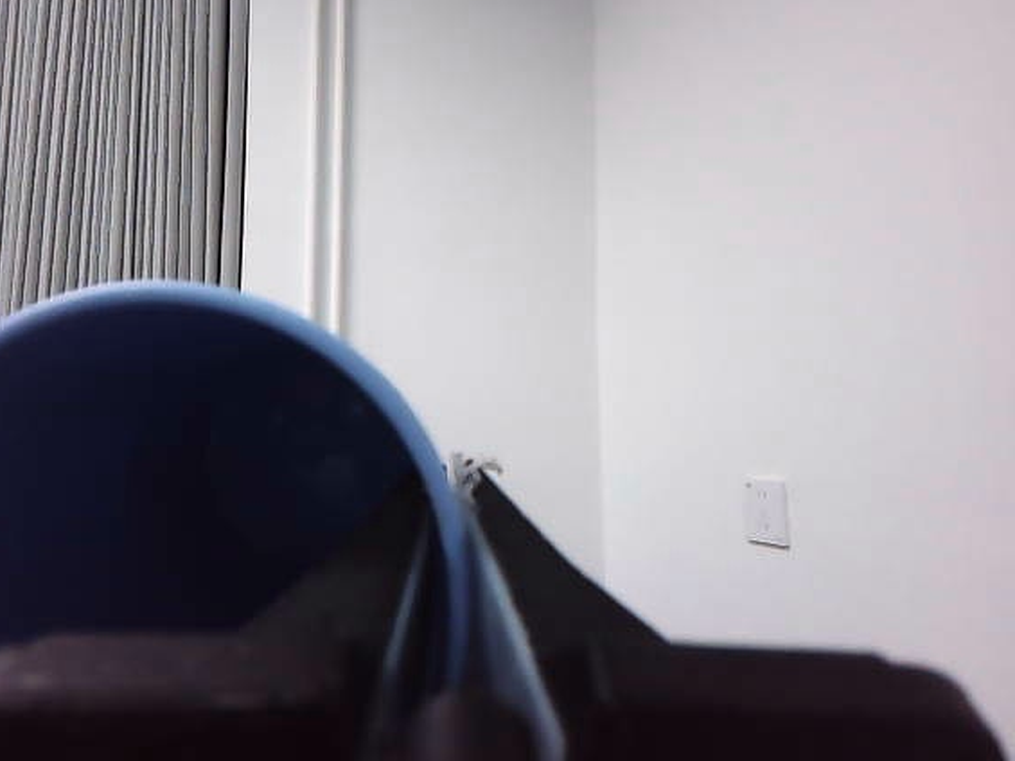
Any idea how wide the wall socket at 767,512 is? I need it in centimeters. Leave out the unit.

7.4

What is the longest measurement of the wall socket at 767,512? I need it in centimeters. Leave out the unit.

10.7

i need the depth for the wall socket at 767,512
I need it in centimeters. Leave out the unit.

123.3

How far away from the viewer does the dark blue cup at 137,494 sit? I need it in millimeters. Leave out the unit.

164

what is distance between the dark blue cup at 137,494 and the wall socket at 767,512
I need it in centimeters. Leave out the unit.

122.3

